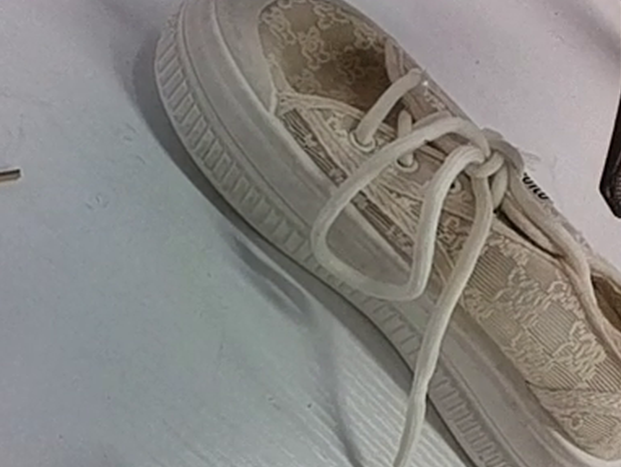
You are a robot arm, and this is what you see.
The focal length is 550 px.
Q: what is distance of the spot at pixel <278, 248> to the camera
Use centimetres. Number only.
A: 20.1
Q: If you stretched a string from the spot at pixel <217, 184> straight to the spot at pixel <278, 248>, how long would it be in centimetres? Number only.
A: 3.2
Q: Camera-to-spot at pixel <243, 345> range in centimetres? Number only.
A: 18.2
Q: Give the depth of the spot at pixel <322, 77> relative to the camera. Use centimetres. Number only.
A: 20.6
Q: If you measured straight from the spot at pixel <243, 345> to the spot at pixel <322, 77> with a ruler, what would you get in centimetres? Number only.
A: 10.4
